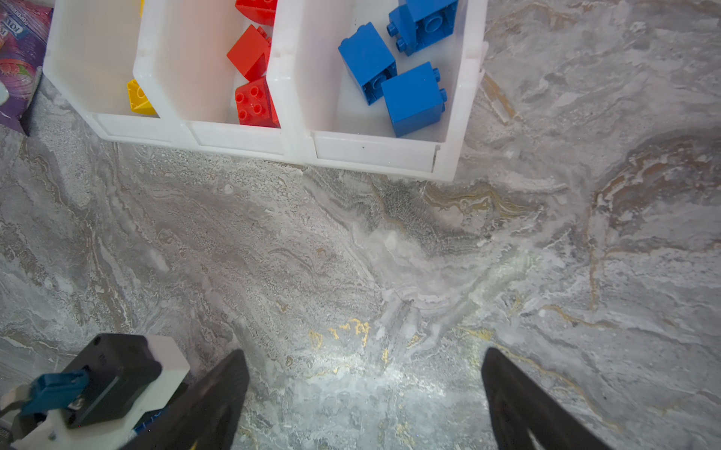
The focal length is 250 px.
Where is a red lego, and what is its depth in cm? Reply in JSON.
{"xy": [249, 55], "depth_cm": 24.5}
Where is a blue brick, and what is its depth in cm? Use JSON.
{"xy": [366, 55], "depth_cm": 19.6}
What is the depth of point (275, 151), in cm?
21.3
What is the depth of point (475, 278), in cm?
20.1
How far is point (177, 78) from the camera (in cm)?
21.0
